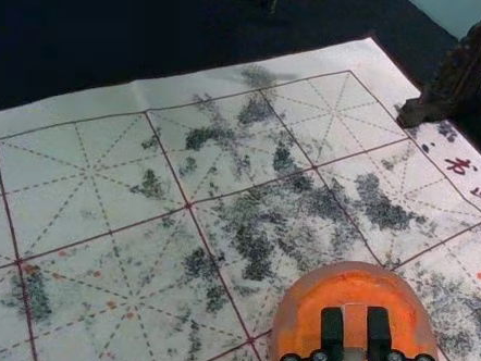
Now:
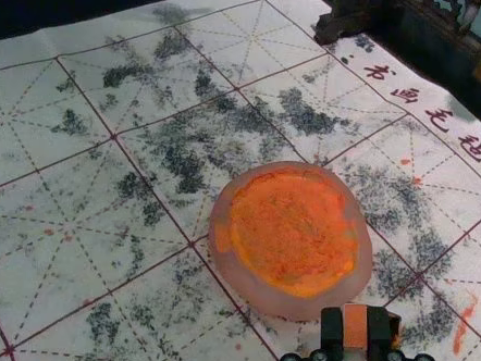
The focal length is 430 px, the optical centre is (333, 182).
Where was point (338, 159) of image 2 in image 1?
[412, 263]
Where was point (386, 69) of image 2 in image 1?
[468, 163]
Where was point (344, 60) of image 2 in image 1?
[425, 148]
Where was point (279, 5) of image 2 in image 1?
[364, 80]
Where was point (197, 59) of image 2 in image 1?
[278, 129]
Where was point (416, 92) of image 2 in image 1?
out of view
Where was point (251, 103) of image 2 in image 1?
[328, 186]
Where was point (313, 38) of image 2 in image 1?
[396, 120]
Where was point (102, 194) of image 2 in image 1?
[169, 268]
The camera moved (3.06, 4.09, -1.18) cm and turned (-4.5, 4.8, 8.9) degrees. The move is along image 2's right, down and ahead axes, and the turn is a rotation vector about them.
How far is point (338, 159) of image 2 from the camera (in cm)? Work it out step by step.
In image 1: (412, 263)
Lens distortion: small
Without the rotation = (412, 263) rotated by (4.5, -4.8, -8.9) degrees = (383, 218)
Shift in y = 218 - 159 = 59 px
Pixels from centre = 218 - 182 = 36 px
Depth = (focal length * move down - pixels from centre * move ahead) / shift = (430 * 4.09 - 36 * (-1.18)) / 59 = (1758.7 - (-42.48)) / 59 = 1801.18 / 59 = 30.5 cm
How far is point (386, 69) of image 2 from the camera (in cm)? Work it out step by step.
In image 1: (468, 163)
Lens distortion: small
Without the rotation = (468, 163) rotated by (4.5, -4.8, -8.9) degrees = (423, 112)
Shift in y = 112 - 69 = 43 px
Pixels from centre = 112 - 182 = -70 px
Depth = (focal length * move down - pixels from centre * move ahead) / shift = (430 * 4.09 - (-70) * (-1.18)) / 43 = (1758.7 - 82.6) / 43 = 1676.1 / 43 = 39.0 cm
